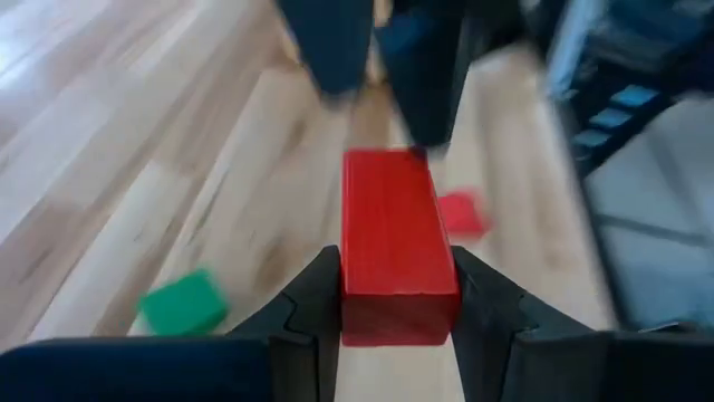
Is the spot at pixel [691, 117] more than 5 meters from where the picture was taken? no
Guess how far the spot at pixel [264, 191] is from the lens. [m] about 0.262 meters
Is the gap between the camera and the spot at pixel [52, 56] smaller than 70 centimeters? yes
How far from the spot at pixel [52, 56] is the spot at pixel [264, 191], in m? about 0.217 meters
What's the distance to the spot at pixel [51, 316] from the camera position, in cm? about 18.9 centimeters
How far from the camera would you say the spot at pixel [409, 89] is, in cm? about 12.8 centimeters
